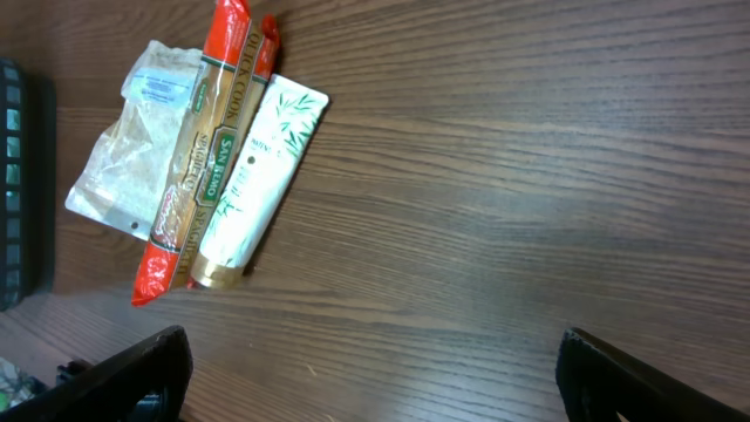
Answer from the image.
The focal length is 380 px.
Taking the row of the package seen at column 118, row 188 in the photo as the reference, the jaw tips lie below it.
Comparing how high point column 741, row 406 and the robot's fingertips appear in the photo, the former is lower.
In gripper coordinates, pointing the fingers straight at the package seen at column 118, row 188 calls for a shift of 28.9 centimeters to the left and 8.5 centimeters down.
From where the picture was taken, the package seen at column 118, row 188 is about 42.8 centimeters away.
